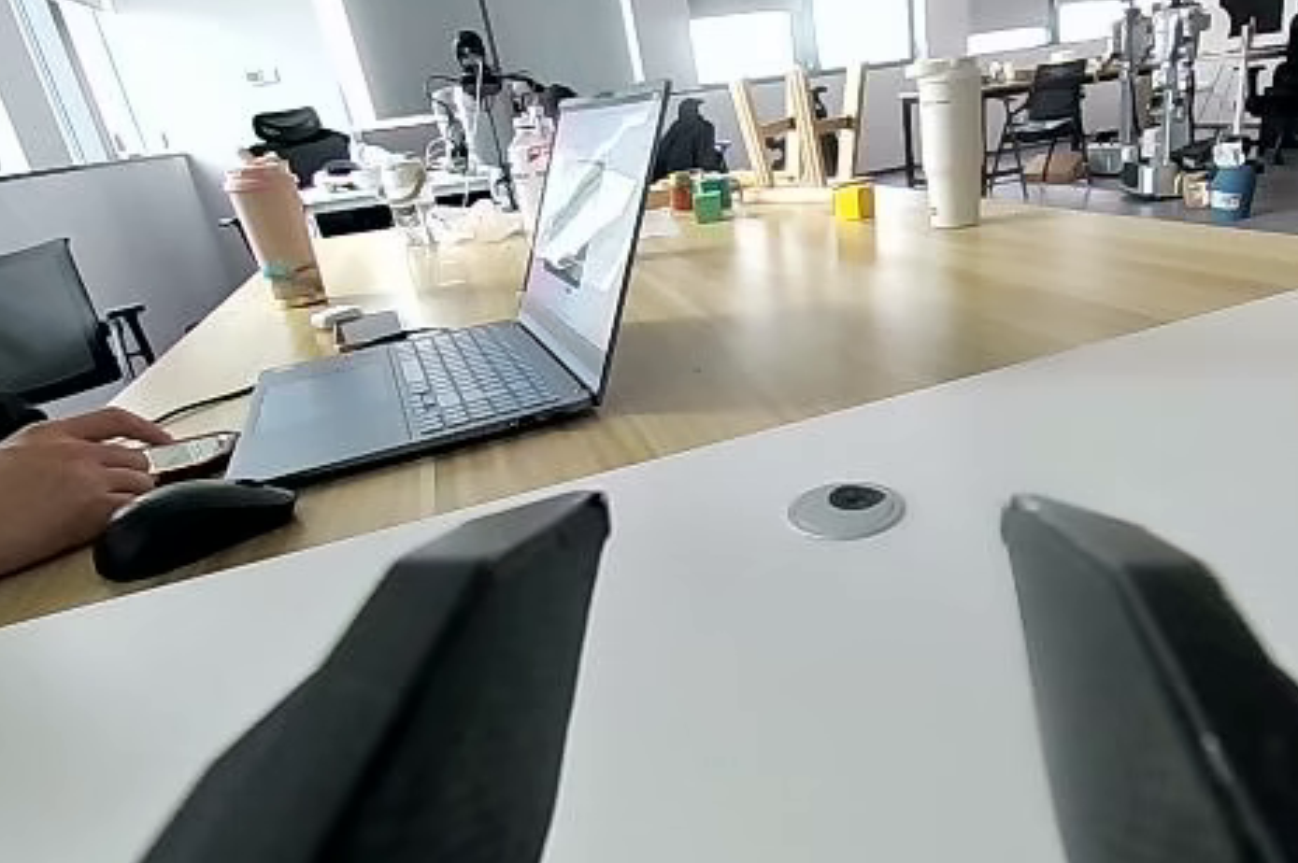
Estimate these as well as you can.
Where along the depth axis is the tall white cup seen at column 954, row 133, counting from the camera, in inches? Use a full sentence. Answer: The distance between the lens and the tall white cup seen at column 954, row 133 is 42.2 inches.
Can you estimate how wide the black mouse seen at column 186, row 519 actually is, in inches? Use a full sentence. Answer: The span of the black mouse seen at column 186, row 519 from edge to edge is 1.7 inches.
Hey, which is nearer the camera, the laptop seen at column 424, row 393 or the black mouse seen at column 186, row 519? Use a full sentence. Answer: Looking at the laptop seen at column 424, row 393 and the black mouse seen at column 186, row 519, what sits nearer the lens is the black mouse.
